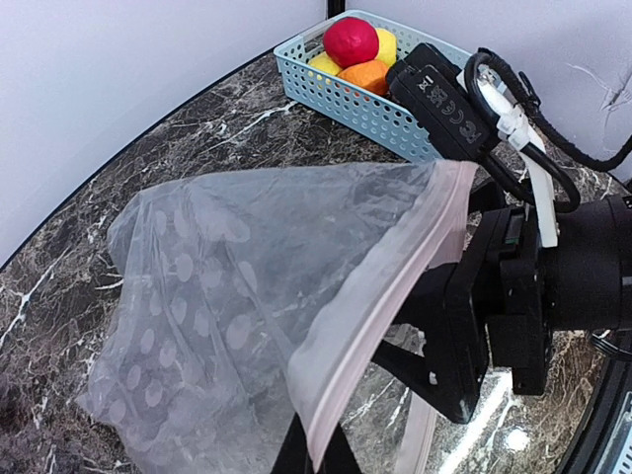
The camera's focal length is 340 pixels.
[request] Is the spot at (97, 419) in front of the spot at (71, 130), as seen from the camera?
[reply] Yes
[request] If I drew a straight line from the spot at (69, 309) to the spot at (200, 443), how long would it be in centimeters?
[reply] 22.7
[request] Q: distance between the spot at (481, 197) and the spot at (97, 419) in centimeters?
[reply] 40.5
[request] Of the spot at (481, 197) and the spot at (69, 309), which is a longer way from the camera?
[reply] spot at (69, 309)
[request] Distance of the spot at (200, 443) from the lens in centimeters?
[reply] 27.9
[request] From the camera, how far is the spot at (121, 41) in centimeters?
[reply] 37.7
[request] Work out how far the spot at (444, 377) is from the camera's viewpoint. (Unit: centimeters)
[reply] 11.0
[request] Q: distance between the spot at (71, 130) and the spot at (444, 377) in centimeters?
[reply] 52.8
